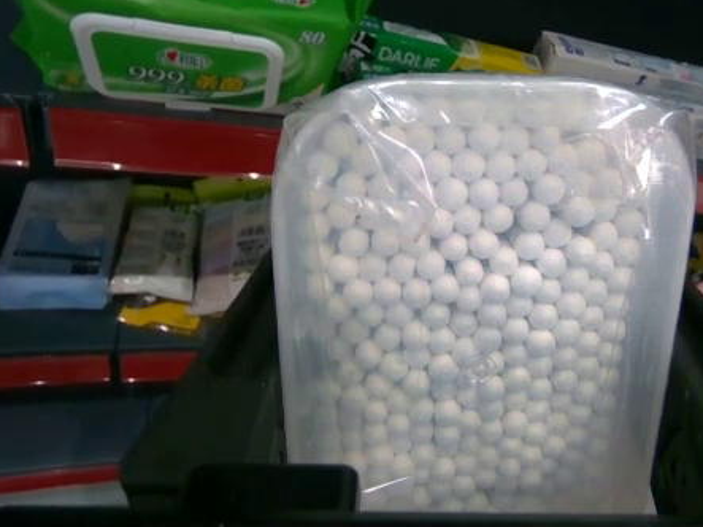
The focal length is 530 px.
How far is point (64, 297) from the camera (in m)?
0.648
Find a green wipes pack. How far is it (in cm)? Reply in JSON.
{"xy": [191, 32], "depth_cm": 30.0}
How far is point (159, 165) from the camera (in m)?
0.374
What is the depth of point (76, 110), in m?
0.345
